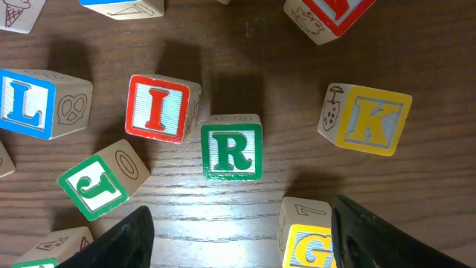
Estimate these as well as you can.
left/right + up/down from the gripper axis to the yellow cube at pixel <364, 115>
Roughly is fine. right: 6 centimetres; up: 3 centimetres
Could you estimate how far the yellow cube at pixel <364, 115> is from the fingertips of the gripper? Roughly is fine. about 8 centimetres
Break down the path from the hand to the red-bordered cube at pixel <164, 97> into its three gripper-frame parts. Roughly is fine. left: 3 centimetres; up: 4 centimetres; forward: 4 centimetres
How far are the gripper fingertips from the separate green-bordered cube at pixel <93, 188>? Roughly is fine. about 8 centimetres
